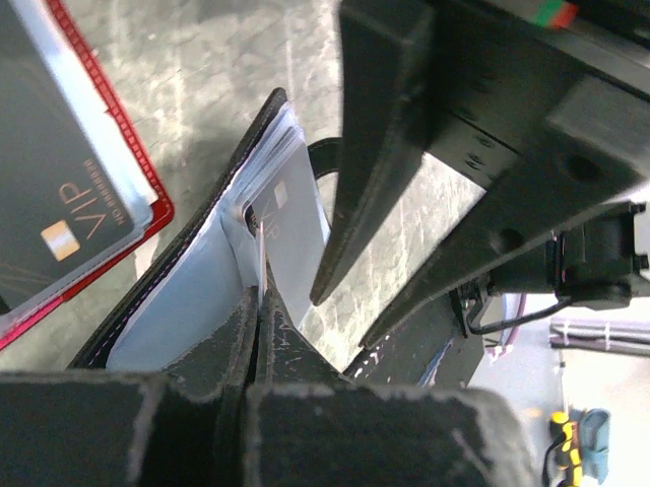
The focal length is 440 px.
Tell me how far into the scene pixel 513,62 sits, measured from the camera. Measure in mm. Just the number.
102
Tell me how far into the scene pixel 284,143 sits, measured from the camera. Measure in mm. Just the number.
191
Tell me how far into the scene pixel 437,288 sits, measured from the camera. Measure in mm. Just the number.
147
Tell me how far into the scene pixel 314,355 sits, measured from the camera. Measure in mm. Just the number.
89
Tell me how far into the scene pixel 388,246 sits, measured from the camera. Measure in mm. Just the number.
331
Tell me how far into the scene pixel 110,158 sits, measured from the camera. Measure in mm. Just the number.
150
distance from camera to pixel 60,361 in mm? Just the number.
140
